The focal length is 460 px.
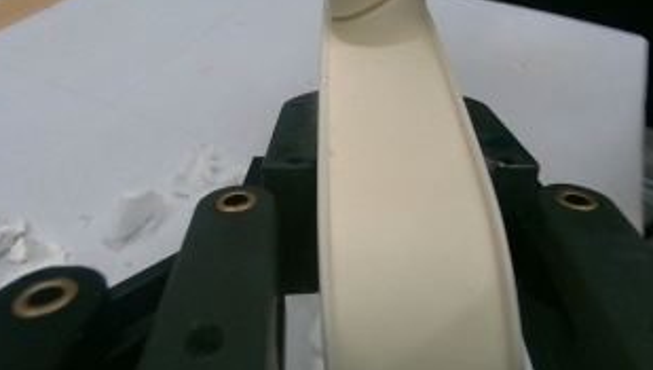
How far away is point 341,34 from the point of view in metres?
0.104

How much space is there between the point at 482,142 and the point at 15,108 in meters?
0.339

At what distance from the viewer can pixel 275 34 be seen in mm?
389

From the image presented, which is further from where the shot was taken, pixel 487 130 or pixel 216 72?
pixel 216 72

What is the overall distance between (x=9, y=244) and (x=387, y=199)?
0.247 metres

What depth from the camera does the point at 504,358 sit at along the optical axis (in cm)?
6.3

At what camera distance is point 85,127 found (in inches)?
12.17

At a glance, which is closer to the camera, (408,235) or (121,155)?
(408,235)

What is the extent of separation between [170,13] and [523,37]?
317mm

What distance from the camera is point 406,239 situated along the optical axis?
7.1 cm

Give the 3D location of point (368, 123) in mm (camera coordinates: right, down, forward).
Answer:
(8, -12, 86)

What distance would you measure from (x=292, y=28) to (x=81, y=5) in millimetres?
196

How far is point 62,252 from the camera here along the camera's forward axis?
0.245 metres

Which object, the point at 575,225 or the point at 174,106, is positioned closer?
the point at 575,225

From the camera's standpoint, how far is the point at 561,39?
0.390 m

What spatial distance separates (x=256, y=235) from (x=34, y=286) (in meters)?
0.030

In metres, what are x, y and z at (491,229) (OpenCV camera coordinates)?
(0.026, 0.007, 0.071)

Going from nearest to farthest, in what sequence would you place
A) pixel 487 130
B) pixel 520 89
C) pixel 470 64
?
1. pixel 487 130
2. pixel 520 89
3. pixel 470 64

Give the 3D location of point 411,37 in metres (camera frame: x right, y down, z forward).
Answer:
(0.019, -0.034, 0.103)

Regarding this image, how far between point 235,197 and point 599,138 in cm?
30.3

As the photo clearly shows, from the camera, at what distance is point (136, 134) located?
30.5 centimetres

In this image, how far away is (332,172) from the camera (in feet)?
0.259

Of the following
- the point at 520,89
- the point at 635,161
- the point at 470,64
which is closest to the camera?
the point at 635,161
